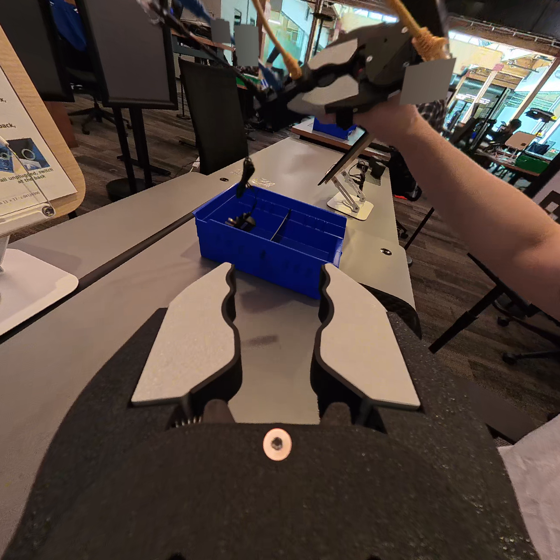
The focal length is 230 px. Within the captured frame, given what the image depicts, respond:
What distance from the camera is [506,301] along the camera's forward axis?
1952 millimetres

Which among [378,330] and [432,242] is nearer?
[378,330]

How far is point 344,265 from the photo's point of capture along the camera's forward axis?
59.5cm

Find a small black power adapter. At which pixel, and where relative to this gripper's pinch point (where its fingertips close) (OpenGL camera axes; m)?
(243, 222), offset (-0.078, 0.117, -0.369)

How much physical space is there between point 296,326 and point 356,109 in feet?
1.060

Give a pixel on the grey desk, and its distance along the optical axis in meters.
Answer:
(127,306), 0.371 meters

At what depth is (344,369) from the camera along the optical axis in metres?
0.070

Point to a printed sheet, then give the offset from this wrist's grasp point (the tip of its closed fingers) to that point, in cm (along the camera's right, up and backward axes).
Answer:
(27, 157), offset (-29.5, 13.5, -13.1)

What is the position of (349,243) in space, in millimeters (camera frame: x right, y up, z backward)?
(202, 105, -686)

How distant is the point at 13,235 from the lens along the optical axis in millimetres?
1368

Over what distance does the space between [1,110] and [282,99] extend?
1.031 ft

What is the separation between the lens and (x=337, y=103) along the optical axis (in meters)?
0.285

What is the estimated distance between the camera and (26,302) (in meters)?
0.336

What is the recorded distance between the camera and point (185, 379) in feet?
0.217

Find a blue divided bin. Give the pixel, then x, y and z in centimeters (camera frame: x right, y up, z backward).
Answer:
(269, 257), at (-1.9, 4.2, -43.7)

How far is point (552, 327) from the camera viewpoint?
1.806 m

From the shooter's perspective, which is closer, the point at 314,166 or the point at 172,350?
the point at 172,350

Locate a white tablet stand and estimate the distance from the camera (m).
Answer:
(348, 200), 0.929 m

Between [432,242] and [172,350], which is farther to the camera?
[432,242]

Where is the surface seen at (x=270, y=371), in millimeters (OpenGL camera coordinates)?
(-14, -133, -344)

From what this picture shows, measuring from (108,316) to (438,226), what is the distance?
3.565 meters

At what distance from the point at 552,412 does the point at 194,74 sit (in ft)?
8.056
